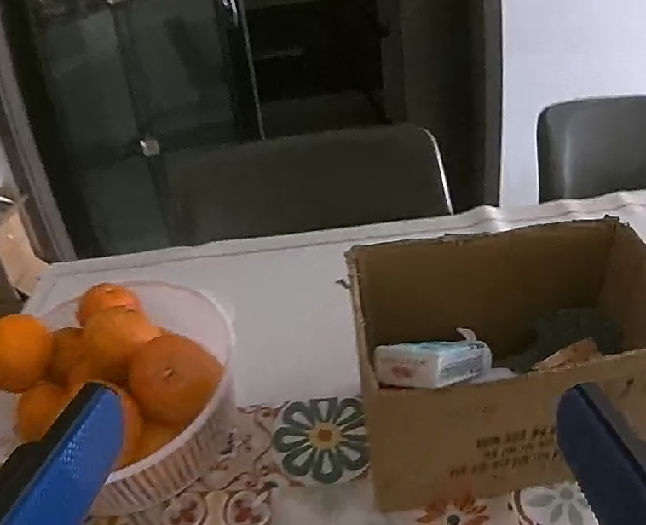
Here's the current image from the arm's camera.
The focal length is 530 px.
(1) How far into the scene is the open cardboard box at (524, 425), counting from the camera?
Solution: 307 millimeters from the camera.
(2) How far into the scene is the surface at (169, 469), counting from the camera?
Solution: 373 millimeters from the camera.
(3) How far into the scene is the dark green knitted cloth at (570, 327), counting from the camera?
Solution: 424 millimeters from the camera.
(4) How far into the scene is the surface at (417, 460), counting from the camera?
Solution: 324 millimeters from the camera.
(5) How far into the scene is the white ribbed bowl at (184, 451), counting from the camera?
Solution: 377 millimeters from the camera.
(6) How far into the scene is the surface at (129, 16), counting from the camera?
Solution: 1359 millimeters from the camera.
